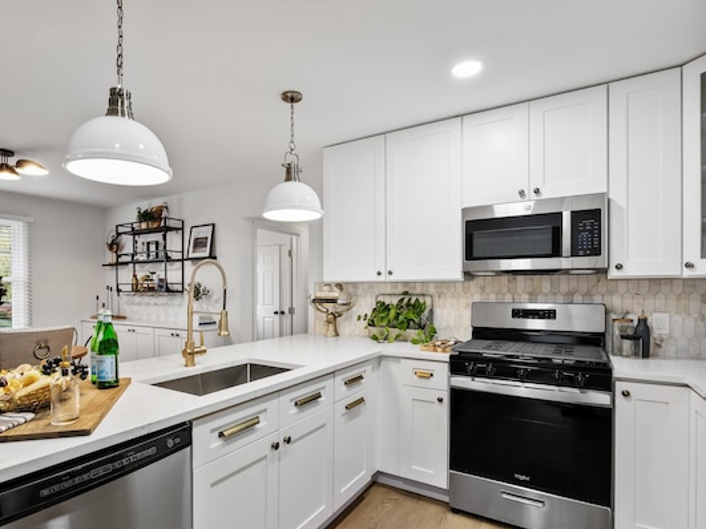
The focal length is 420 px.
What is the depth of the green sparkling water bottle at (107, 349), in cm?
157.0
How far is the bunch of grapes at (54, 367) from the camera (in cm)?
133.3
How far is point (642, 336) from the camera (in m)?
2.27
